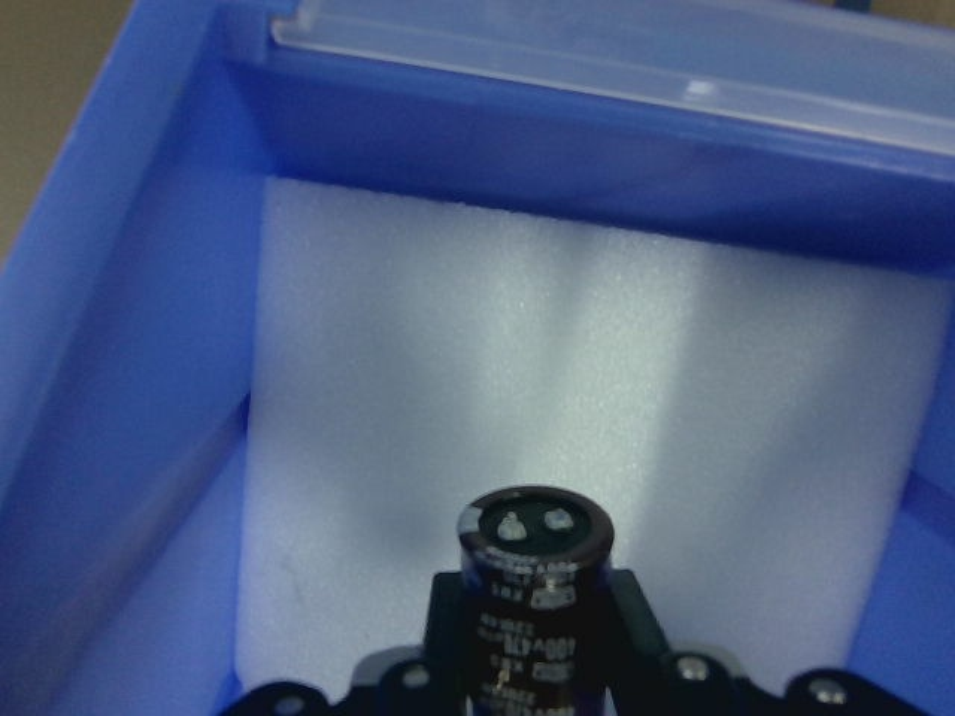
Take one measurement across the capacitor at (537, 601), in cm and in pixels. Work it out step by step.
Physical size ≈ 2.6 cm
Edges: (466, 601), (605, 601)
Size in the image = 605 - 466 = 139 px
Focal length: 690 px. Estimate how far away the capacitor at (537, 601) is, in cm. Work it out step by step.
Distance = focal length * physical size / size in the image = 690 * 2.6 / 139 = 12.9 cm
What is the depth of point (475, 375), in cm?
19.7
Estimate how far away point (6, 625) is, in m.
0.089
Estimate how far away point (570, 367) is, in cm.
19.8
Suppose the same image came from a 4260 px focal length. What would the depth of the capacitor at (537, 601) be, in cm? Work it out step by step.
Distance = focal length * physical size / size in the image = 4260 * 2.6 / 139 = 79.7 cm
